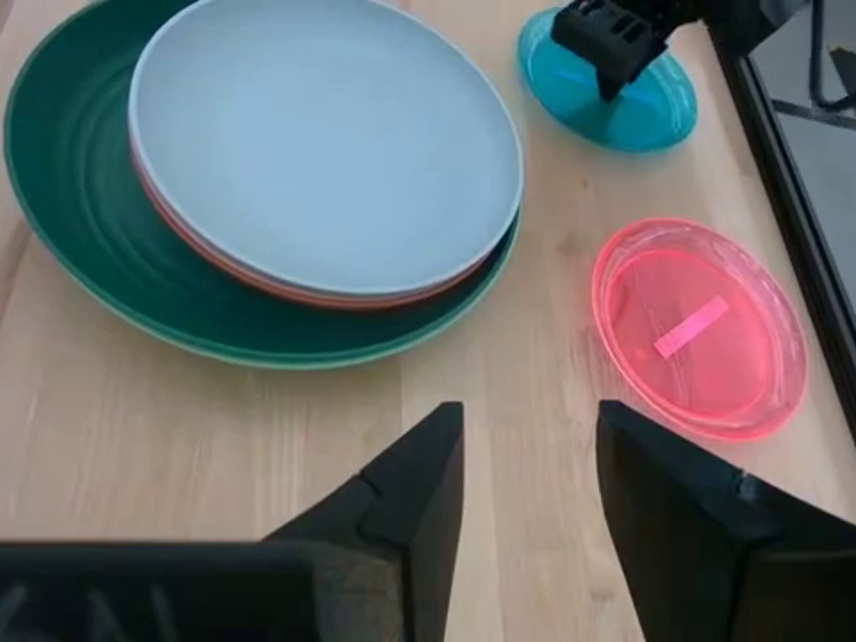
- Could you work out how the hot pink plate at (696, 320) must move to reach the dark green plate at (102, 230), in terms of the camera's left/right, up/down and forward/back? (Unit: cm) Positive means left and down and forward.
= (+31.2, -3.9, -11.6)
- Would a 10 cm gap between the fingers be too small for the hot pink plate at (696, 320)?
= Yes.
